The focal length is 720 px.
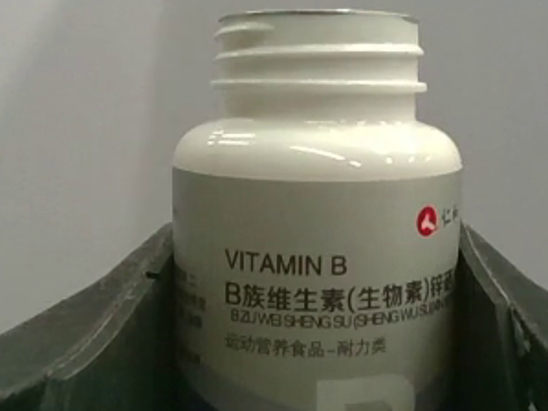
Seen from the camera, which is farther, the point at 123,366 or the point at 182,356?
the point at 182,356

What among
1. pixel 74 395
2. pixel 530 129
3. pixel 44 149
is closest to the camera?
pixel 74 395

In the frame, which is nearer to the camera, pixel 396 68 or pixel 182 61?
pixel 396 68

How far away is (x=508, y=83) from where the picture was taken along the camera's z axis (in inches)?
26.55

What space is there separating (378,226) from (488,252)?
29 mm

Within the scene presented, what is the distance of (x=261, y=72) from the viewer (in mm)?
110

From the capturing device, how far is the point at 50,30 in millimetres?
882

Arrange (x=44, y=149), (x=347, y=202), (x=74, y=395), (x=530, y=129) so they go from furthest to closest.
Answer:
1. (x=44, y=149)
2. (x=530, y=129)
3. (x=347, y=202)
4. (x=74, y=395)

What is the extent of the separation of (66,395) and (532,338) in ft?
0.175

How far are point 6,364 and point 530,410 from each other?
60 mm

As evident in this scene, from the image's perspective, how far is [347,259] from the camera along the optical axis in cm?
10.5

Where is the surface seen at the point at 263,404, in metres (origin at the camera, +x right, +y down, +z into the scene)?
(-0.001, 0.029, 0.110)

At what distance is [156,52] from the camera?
982mm

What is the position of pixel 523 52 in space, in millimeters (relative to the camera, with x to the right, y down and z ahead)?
(238, -145, 663)

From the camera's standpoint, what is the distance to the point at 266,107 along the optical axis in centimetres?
11.1

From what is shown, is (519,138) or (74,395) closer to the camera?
(74,395)

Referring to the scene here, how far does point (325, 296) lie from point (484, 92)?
2.062 feet

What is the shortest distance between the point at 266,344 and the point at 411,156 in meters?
0.035

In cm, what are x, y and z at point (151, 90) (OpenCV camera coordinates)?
(-17.3, -16.3, 102.6)

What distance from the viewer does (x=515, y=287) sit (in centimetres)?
10.7

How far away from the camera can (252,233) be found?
0.350ft

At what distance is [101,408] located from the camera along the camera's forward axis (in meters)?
0.089

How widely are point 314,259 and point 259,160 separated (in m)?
0.016
